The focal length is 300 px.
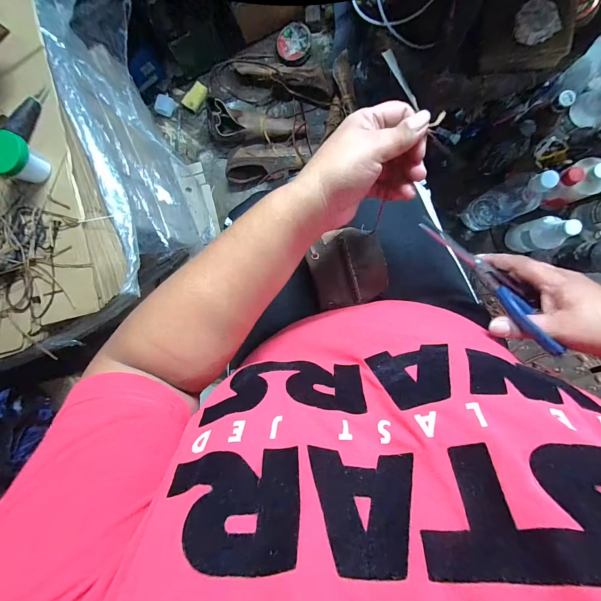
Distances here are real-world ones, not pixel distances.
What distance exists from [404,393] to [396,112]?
0.214 metres

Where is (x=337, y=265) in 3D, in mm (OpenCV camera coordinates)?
(42, -40, 345)

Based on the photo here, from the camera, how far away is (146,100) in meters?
0.822

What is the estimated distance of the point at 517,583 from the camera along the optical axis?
4.50 inches

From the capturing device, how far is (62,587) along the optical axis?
4.82 inches

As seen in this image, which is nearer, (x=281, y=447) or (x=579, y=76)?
(x=281, y=447)

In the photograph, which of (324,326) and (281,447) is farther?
(324,326)

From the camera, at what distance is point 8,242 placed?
1.275ft

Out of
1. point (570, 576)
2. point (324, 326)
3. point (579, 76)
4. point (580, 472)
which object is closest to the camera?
point (570, 576)

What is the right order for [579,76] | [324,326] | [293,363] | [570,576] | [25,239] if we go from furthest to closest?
[579,76], [25,239], [324,326], [293,363], [570,576]

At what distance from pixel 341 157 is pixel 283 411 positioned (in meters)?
0.181

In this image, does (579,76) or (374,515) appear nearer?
(374,515)

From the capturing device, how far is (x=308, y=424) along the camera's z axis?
0.560 ft

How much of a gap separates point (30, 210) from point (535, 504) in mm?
558

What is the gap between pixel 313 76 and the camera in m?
0.730

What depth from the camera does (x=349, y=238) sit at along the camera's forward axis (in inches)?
13.49

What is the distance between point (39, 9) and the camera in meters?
0.403

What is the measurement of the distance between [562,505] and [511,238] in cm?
73.3

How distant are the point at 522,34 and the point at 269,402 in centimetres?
59.3

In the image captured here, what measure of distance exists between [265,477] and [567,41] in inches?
25.04

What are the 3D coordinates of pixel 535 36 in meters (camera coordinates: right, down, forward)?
(0.325, -0.365, 0.413)

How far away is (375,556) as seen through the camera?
0.423 feet

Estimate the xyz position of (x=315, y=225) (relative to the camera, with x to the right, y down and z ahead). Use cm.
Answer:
(1.2, -6.1, 24.2)
